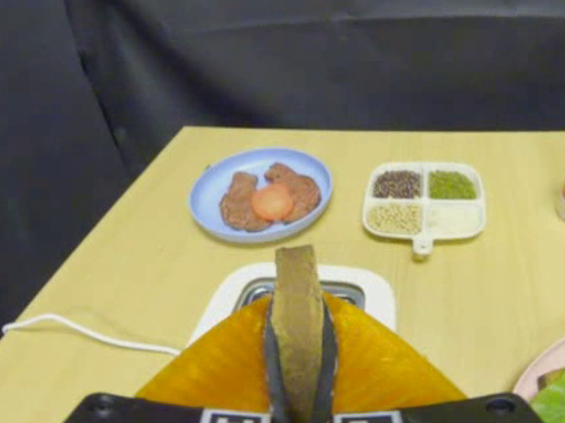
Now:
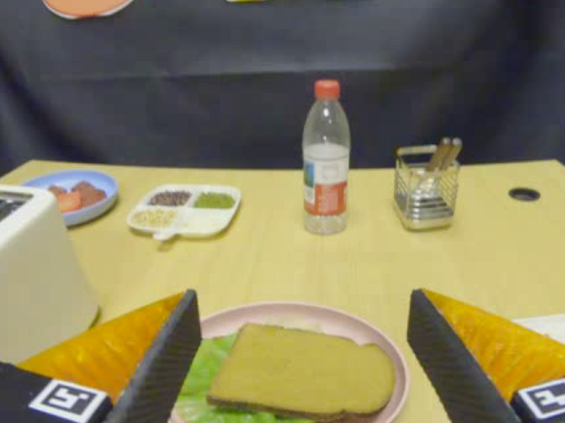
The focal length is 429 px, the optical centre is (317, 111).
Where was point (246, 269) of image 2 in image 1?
[523, 278]
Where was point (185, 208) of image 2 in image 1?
[423, 200]
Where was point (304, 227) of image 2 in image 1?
[558, 216]
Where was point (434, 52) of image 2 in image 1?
out of view
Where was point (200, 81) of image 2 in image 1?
[396, 28]
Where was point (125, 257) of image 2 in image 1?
[381, 274]
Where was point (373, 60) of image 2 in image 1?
out of view
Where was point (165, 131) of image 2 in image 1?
[351, 86]
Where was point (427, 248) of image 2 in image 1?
out of view
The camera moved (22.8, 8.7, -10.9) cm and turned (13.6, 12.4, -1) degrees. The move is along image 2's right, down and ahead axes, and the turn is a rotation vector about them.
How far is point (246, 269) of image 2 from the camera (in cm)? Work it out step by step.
Match in image 1: (523, 278)
Lens distortion: too large to triangulate
Depth ~ 48.5 cm
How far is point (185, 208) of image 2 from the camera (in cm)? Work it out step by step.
Match in image 1: (423, 200)
Lens distortion: too large to triangulate
Depth ~ 61.7 cm
